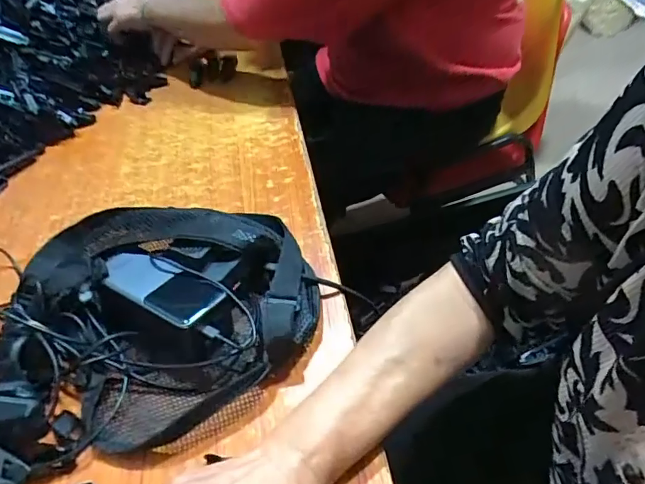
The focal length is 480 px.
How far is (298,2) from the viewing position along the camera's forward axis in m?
0.703

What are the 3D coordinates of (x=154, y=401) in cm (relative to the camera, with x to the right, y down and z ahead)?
(-14.1, 13.4, 40.2)

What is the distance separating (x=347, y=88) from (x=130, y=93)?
0.404 m

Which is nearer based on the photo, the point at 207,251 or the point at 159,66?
the point at 207,251

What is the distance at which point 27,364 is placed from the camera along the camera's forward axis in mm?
404

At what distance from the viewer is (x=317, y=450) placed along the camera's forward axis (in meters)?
0.316

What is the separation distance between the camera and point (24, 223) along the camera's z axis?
58.6 centimetres

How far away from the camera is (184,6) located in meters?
0.853

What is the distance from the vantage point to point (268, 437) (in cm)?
35.4

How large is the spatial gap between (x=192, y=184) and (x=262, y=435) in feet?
1.173

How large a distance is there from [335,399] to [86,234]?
0.317 meters

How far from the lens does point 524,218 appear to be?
1.136 feet

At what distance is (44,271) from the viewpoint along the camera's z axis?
467mm

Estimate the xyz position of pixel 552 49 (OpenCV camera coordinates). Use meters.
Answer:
(0.426, -0.356, 0.890)

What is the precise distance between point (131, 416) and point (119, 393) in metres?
0.027

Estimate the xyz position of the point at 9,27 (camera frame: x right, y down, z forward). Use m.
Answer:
(-0.544, -0.372, 0.833)

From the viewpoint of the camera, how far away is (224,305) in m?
0.410

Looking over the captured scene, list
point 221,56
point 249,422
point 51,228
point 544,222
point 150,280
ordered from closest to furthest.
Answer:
point 544,222 < point 249,422 < point 150,280 < point 51,228 < point 221,56

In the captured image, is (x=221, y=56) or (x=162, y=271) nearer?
(x=162, y=271)

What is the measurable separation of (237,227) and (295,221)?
88 millimetres

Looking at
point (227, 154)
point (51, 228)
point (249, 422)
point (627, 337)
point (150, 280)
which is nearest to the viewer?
point (627, 337)

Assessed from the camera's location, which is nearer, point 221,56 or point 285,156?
point 285,156

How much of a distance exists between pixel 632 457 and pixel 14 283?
59.6 cm
